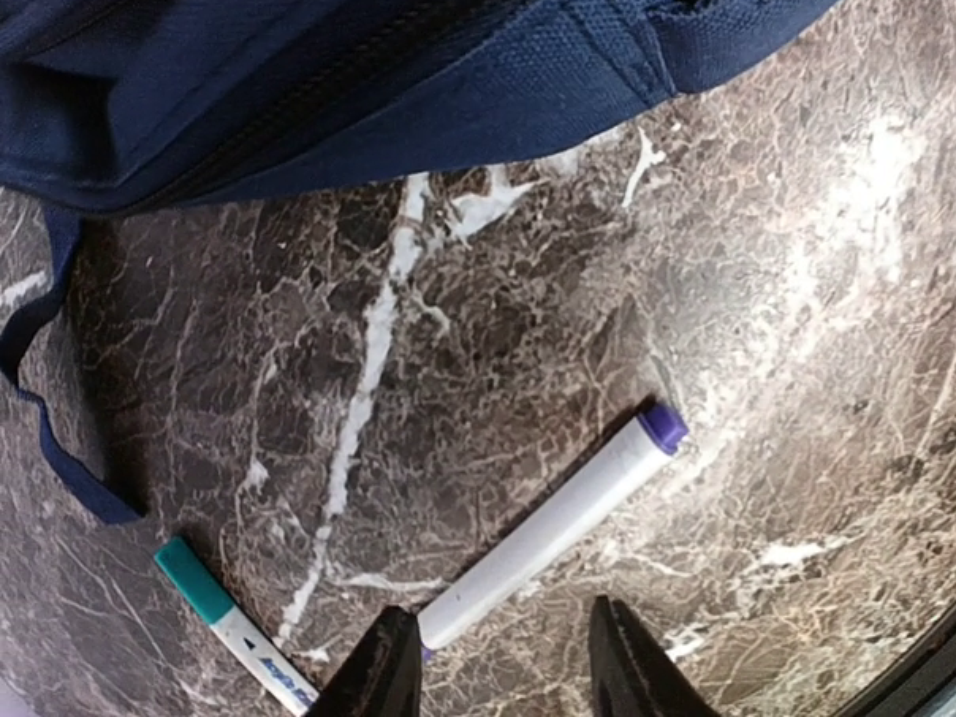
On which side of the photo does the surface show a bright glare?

The bright glare is on the right side.

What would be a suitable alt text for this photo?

Two white-bodied markers lie on a brown marble-patterned surface beside a navy fabric bag, with dark gripper fingers at the bottom edge.

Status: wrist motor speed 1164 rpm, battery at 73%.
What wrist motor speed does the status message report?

The reported wrist motor speed is 1164 rpm.

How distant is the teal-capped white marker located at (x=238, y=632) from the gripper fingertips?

11.5 centimeters.

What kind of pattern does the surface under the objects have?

It has a brown marble-like pattern with pale, branching veins.

